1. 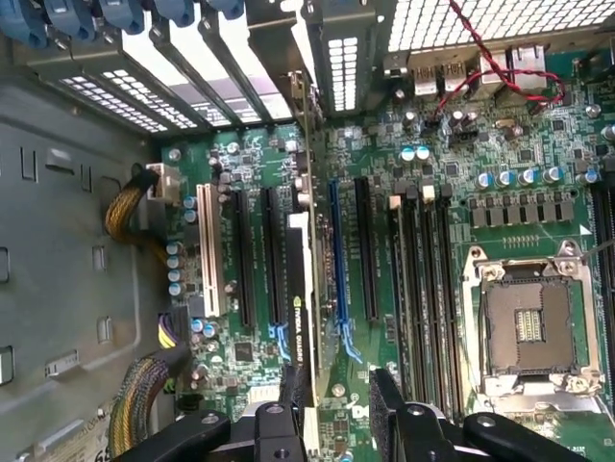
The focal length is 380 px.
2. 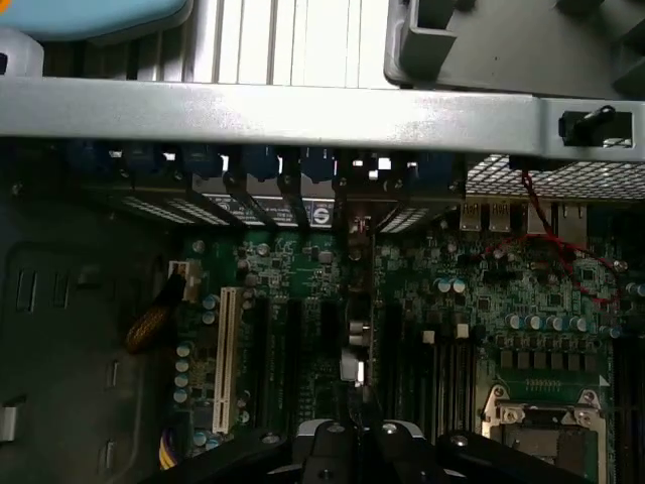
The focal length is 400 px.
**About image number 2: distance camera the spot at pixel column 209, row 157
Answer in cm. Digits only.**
13.4

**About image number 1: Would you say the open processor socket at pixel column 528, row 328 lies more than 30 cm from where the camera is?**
No

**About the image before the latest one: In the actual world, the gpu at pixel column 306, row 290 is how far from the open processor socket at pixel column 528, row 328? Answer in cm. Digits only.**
15.5

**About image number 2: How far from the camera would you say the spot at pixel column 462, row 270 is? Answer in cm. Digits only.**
25.3

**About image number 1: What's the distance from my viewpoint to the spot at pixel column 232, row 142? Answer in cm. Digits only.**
25.8

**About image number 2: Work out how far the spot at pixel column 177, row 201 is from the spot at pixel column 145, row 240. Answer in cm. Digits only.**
6.7

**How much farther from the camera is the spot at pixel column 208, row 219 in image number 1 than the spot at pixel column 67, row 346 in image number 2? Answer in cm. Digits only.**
8.8

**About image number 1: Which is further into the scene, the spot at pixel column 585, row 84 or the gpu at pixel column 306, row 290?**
spot at pixel column 585, row 84

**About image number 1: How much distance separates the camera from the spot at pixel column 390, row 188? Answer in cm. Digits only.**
24.5

